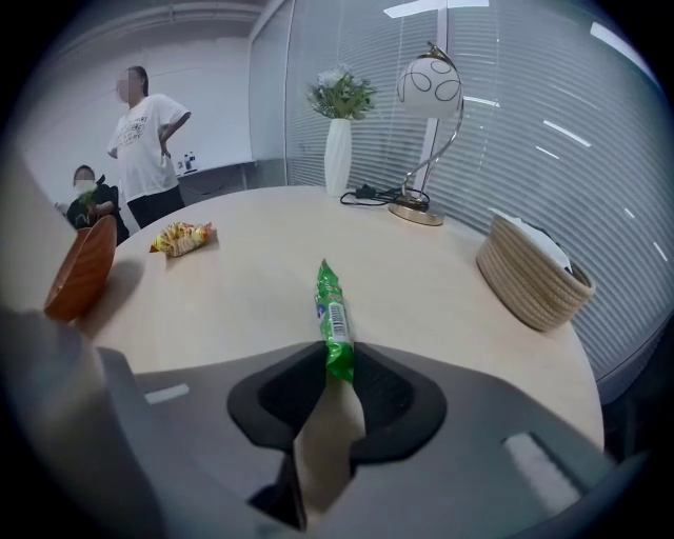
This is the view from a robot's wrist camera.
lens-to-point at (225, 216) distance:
30 cm
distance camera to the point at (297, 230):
26 cm
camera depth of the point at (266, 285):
16 cm
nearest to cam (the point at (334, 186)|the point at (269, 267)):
the point at (269, 267)
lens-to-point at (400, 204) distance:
35 cm
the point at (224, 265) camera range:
18 cm
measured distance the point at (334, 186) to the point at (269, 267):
33 cm
